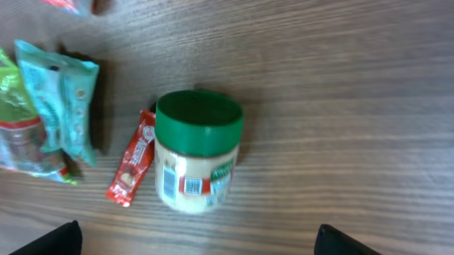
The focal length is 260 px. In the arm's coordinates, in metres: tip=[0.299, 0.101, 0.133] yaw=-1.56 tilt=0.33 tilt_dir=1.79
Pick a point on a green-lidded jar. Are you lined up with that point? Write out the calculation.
Green-lidded jar: pixel (199, 115)
Going straight down, the gripper lands at: (254, 106)
Offset right in the picture ≈ -0.031 m
Offset up in the picture ≈ 0.008 m (measured in the arm's xy plane; from this camera angle, the point appears below the landing spot)
Picture right, in the arm's axes = (cos(yaw), sin(yaw)) = (cos(-1.56), sin(-1.56)) = (0.011, -1.000)
Picture up, in the arm's axes = (-sin(yaw), cos(yaw)) = (1.000, 0.011)
Move = offset right × picture right + offset up × picture up = -0.031 × (0.011, -1.000) + 0.008 × (1.000, 0.011) = (0.008, 0.031) m
Target = tip + move = (0.299, 0.101) + (0.008, 0.031) = (0.307, 0.132) m
Distance to move = √(0.008² + 0.031²) = 0.032 m
Lined up (within 0.02 m)? 0.032 ≥ 0.02, so no
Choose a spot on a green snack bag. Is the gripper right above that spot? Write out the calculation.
Green snack bag: pixel (59, 76)
Going straight down, the gripper lands at: (254, 106)
Offset right in the picture ≈ -0.170 m
Offset up in the picture ≈ 0.019 m
Picture right, in the arm's axes = (cos(yaw), sin(yaw)) = (cos(-1.56), sin(-1.56)) = (0.011, -1.000)
Picture up, in the arm's axes = (-sin(yaw), cos(yaw)) = (1.000, 0.011)
Move = offset right × picture right + offset up × picture up = -0.170 × (0.011, -1.000) + 0.019 × (1.000, 0.011) = (0.017, 0.170) m
Target = tip + move = (0.299, 0.101) + (0.017, 0.170) = (0.316, 0.271) m
Distance to move = √(0.017² + 0.170²) = 0.171 m
Lined up (within 0.02 m)? 0.171 ≥ 0.02, so no
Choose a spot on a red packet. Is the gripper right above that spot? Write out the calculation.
Red packet: pixel (139, 153)
Going straight down, the gripper lands at: (254, 106)
Offset right in the picture ≈ -0.109 m
Offset up in the picture ≈ -0.061 m
Picture right, in the arm's axes = (cos(yaw), sin(yaw)) = (cos(-1.56), sin(-1.56)) = (0.011, -1.000)
Picture up, in the arm's axes = (-sin(yaw), cos(yaw)) = (1.000, 0.011)
Move = offset right × picture right + offset up × picture up = -0.109 × (0.011, -1.000) + (-0.061) × (1.000, 0.011) = (-0.062, 0.108) m
Target = tip + move = (0.299, 0.101) + (-0.062, 0.108) = (0.237, 0.209) m
Distance to move = √((-0.062)² + 0.108²) = 0.125 m
Lined up (within 0.02 m)? 0.125 ≥ 0.02, so no
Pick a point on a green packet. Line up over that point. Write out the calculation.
Green packet: pixel (2, 121)
Going straight down, the gripper lands at: (254, 106)
Offset right in the picture ≈ -0.273 m
Offset up in the picture ≈ -0.042 m
Picture right, in the arm's axes = (cos(yaw), sin(yaw)) = (cos(-1.56), sin(-1.56)) = (0.011, -1.000)
Picture up, in the arm's axes = (-sin(yaw), cos(yaw)) = (1.000, 0.011)
Move = offset right × picture right + offset up × picture up = -0.273 × (0.011, -1.000) + (-0.042) × (1.000, 0.011) = (-0.045, 0.273) m
Target = tip + move = (0.299, 0.101) + (-0.045, 0.273) = (0.254, 0.374) m
Distance to move = √((-0.045)² + 0.273²) = 0.277 m
Lined up to begin with (within 0.02 m)? 0.277 ≥ 0.02, so no
